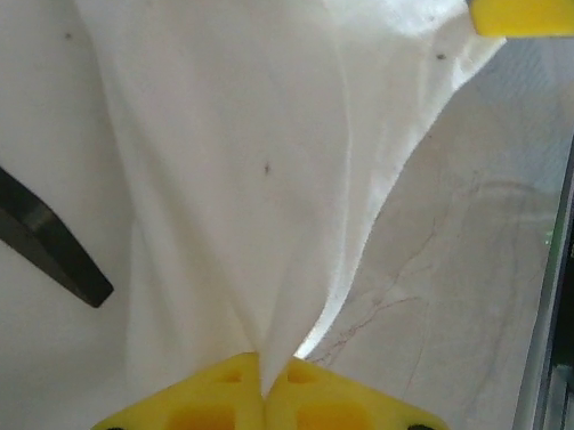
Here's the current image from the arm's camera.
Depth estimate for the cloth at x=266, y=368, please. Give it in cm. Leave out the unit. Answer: 8.0
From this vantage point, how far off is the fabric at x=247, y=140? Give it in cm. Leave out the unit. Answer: 12.2
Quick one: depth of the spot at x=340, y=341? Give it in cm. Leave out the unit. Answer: 15.1
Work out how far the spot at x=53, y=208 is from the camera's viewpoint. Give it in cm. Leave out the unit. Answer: 9.1
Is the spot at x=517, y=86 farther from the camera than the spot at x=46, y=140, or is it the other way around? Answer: spot at x=517, y=86
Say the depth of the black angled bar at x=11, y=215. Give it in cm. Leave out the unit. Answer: 8.6
